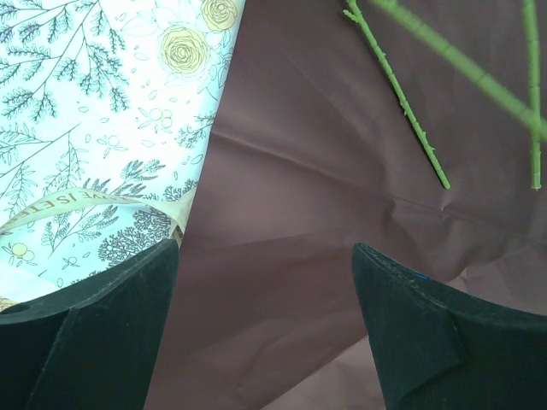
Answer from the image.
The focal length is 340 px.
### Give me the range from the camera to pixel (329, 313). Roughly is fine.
12 inches

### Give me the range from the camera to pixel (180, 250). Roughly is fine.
10 inches

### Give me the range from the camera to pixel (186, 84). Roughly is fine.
10 inches

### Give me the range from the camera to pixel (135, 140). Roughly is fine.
10 inches

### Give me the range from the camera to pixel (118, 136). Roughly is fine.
10 inches

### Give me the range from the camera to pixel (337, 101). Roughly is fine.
11 inches

